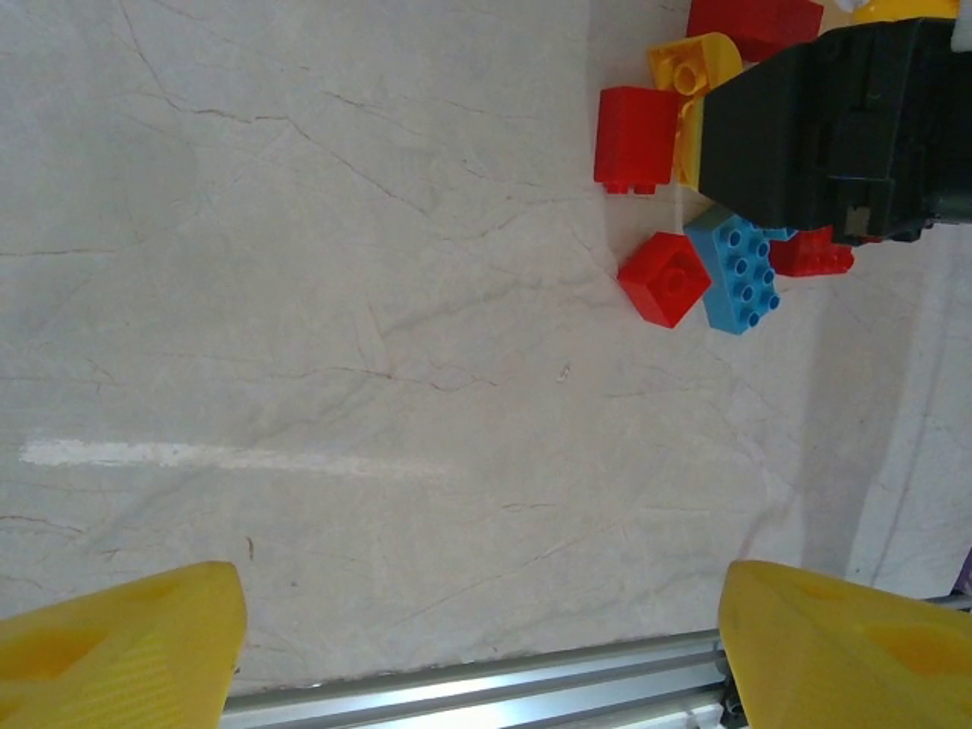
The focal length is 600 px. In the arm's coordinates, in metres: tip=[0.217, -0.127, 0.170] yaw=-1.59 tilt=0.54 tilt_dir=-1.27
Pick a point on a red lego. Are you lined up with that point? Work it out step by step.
Red lego: pixel (640, 117)
Where the gripper would land: (273, 358)
Error right in the image: about 0.153 m
Error up in the image: about 0.088 m
Image right, in the arm's axes = (cos(yaw), sin(yaw)) = (cos(-1.59), sin(-1.59)) = (-0.019, -1.000)
Image up, in the arm's axes = (-sin(yaw), cos(yaw)) = (1.000, -0.019)
Move = error right * image right + error up * image up = 0.153 * (-0.019, -1.000) + 0.088 * (1.000, -0.019) = (0.085, -0.155) m
Target = tip + move = (0.217, -0.127) + (0.085, -0.155) = (0.302, -0.282) m
Length of the move = sqrt(0.085^2 + (-0.155)^2) = 0.177 m
Lined up (within 0.02 m)? 0.177 >= 0.02, so no
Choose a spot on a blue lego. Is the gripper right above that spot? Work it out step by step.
Blue lego: pixel (731, 243)
Where the gripper would land: (273, 358)
Error right in the image: about 0.214 m
Error up in the image: about 0.033 m
Image right, in the arm's axes = (cos(yaw), sin(yaw)) = (cos(-1.59), sin(-1.59)) = (-0.019, -1.000)
Image up, in the arm's axes = (-sin(yaw), cos(yaw)) = (1.000, -0.019)
Move = error right * image right + error up * image up = 0.214 * (-0.019, -1.000) + 0.033 * (1.000, -0.019) = (0.029, -0.215) m
Target = tip + move = (0.217, -0.127) + (0.029, -0.215) = (0.246, -0.342) m
Length of the move = sqrt(0.029^2 + (-0.215)^2) = 0.217 m
Lined up (within 0.02 m)? 0.217 >= 0.02, so no
